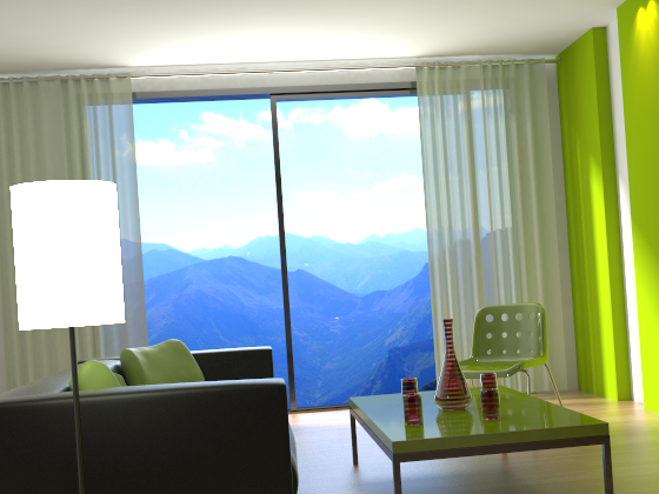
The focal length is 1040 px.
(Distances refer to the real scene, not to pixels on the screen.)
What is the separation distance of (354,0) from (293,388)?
305 cm

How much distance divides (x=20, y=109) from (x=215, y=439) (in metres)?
5.14

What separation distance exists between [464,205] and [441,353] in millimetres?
1146

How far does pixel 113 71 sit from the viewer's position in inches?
310

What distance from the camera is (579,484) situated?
440 cm

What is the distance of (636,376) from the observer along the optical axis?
7069 mm

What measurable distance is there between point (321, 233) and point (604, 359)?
7168 millimetres

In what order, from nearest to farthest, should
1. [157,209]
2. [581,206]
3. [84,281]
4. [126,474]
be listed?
[84,281]
[126,474]
[581,206]
[157,209]

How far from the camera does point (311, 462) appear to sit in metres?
5.52

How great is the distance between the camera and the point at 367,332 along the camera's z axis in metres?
14.1

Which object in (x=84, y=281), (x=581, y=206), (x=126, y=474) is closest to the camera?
(x=84, y=281)

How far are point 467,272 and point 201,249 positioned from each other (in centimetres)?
667

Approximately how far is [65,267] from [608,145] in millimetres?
5200

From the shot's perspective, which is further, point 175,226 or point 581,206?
point 175,226

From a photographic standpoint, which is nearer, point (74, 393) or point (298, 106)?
point (74, 393)

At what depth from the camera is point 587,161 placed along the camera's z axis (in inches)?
297

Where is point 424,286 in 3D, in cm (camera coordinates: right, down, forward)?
(128, 53, 1406)

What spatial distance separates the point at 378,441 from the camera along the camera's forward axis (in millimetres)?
4138

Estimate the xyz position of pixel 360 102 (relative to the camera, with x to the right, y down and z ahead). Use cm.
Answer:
(43, -196, 1427)

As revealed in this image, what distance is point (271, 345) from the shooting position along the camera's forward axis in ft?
46.2

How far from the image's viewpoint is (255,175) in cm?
1416

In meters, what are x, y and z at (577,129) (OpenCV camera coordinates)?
(1.86, -0.88, 7.74)

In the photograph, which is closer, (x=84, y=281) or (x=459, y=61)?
(x=84, y=281)
